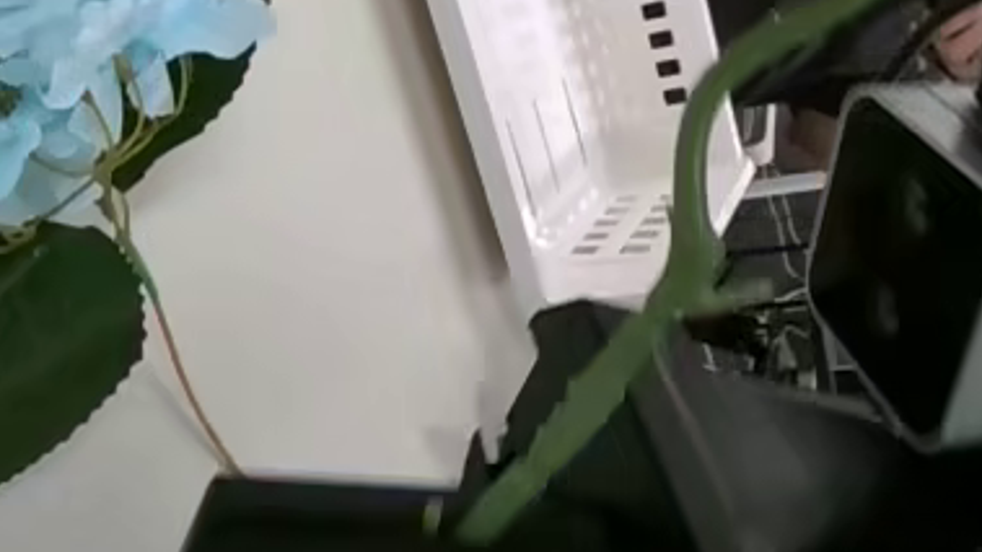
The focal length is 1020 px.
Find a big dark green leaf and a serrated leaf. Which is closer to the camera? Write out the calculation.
Big dark green leaf: at (208, 89), depth ≈ 34.6 cm
Serrated leaf: at (63, 325), depth ≈ 29.8 cm
Comparison: 29.8 < 34.6
Closer to the camera: serrated leaf
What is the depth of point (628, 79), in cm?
88.7
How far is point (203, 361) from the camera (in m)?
0.439
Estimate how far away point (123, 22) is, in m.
0.309
